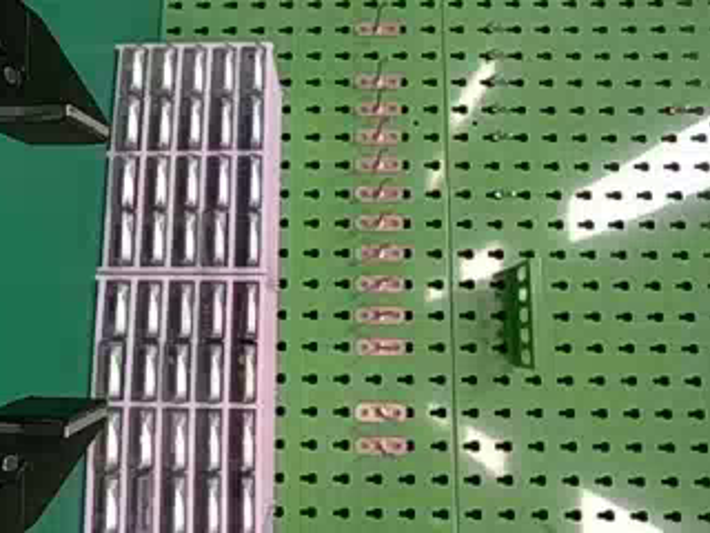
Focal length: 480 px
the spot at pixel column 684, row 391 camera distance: 76.9 cm
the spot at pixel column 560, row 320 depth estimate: 77.8 cm
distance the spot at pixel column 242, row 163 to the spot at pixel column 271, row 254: 14.1 cm
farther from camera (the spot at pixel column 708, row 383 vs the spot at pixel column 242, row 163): The spot at pixel column 708, row 383
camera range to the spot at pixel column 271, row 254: 70.4 cm
